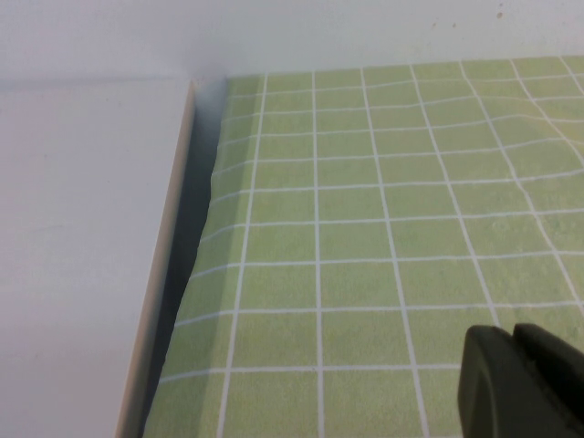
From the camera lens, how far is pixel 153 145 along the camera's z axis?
1.571ft

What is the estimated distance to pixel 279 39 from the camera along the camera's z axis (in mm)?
547

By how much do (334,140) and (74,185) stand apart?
0.212 metres

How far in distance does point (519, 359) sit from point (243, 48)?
0.509 meters

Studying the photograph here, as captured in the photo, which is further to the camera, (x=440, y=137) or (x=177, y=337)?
(x=440, y=137)

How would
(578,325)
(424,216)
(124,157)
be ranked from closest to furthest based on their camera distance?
(578,325)
(424,216)
(124,157)

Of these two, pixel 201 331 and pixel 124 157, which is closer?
pixel 201 331

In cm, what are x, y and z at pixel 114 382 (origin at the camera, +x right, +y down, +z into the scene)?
(-9.2, 8.2, 29.2)

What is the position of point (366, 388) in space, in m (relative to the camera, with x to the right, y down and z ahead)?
(0.039, 0.082, 0.280)

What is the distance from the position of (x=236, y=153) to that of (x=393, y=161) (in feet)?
0.419

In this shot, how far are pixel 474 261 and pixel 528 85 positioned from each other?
25.4cm

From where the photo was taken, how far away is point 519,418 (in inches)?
3.01

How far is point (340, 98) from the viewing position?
518mm

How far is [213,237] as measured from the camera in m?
0.376

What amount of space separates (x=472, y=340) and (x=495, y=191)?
1.018 feet

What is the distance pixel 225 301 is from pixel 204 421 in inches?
2.98

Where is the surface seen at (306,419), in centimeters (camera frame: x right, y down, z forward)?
(0.8, 9.3, 26.7)

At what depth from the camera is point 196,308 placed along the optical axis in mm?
325

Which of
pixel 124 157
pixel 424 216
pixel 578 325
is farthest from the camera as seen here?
pixel 124 157

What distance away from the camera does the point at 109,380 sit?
0.964ft

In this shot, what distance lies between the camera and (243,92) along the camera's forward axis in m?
0.542

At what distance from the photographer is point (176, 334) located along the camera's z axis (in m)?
0.312

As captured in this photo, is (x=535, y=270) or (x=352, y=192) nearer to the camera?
(x=535, y=270)
